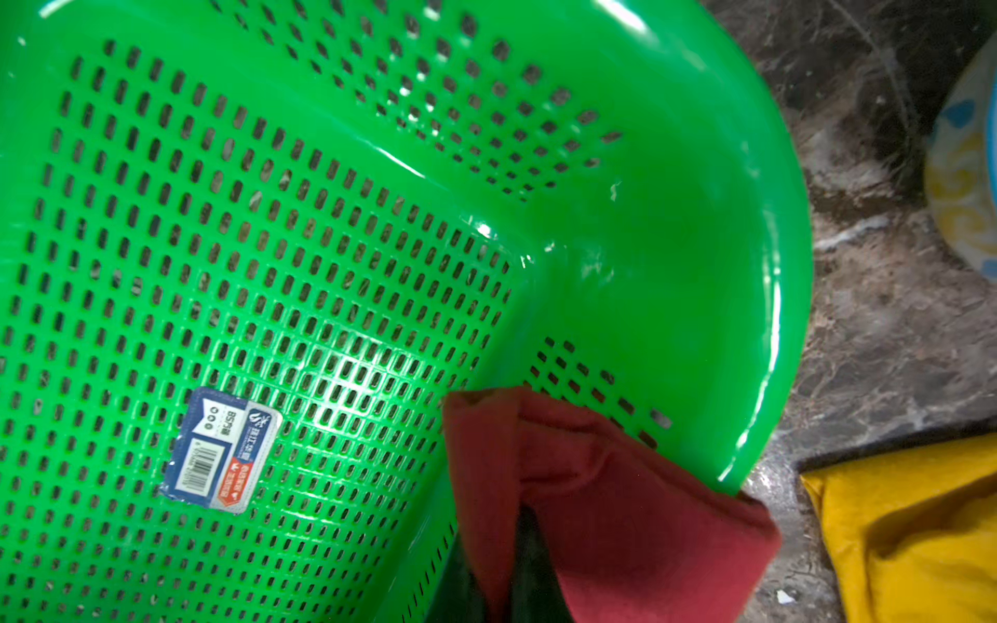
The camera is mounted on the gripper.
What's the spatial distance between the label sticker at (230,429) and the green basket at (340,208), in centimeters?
About 10.7cm

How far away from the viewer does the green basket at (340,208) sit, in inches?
About 5.6in

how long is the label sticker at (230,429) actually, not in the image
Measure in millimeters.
About 52mm

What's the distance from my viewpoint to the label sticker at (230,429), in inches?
About 6.2in

